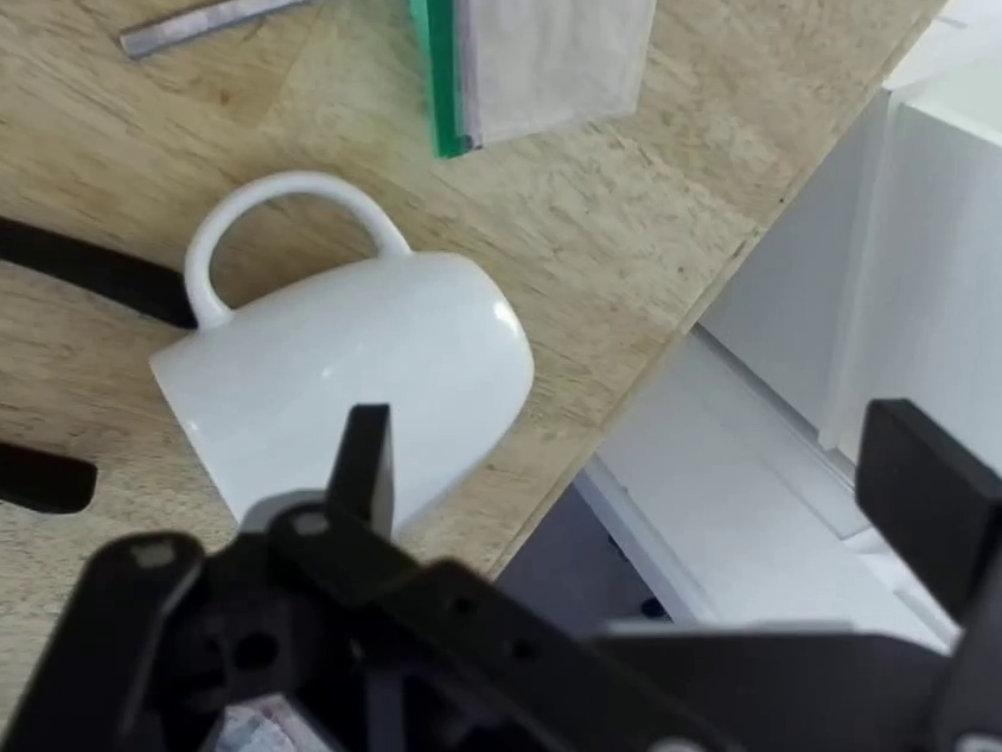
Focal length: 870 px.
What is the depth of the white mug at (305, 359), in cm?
28.1
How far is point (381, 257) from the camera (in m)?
0.296
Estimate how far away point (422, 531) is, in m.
0.427
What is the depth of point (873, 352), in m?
0.596
